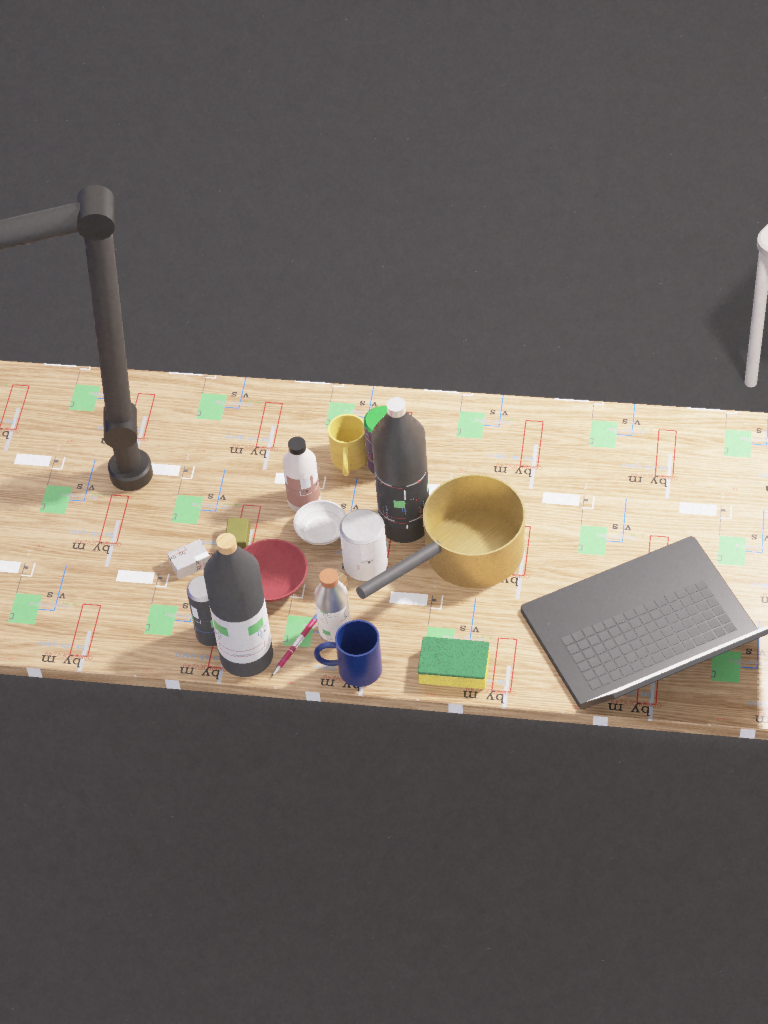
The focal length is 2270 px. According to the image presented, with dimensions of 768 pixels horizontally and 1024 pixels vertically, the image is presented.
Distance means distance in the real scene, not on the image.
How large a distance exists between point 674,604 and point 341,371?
5.648 feet

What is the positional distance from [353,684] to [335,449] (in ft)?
1.502

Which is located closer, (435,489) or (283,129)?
(435,489)

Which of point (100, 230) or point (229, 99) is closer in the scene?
point (100, 230)

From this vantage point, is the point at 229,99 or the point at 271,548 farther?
the point at 229,99

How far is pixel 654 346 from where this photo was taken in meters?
5.271

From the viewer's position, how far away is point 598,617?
3718 mm

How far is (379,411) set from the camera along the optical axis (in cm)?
386.8

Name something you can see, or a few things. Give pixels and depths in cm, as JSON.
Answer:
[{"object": "can", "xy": [363, 544], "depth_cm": 371.7}]

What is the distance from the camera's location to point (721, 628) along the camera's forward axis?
369.1 centimetres

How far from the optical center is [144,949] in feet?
14.418

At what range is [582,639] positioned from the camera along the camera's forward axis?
3693 millimetres

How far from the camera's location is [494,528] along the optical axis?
385.1 centimetres

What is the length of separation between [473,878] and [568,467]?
0.962 m

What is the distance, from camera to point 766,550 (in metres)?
3.797

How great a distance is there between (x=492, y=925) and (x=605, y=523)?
3.150 ft

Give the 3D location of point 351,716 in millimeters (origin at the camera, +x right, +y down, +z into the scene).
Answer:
(-67, 422, 4695)

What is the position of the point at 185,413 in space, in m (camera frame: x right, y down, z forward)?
(-0.354, -0.175, 4.049)
